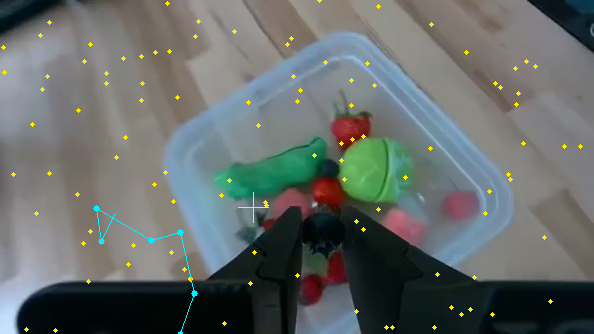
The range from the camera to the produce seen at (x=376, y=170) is 0.21 m.
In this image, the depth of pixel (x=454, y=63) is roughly 0.27 m.
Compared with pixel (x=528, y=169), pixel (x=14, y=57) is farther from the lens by 0.16 m.
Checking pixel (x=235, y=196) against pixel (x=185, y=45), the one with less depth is pixel (x=235, y=196).
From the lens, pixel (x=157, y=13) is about 0.37 m away.
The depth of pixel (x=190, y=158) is 0.29 m.
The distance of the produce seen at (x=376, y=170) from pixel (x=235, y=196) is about 0.11 m.
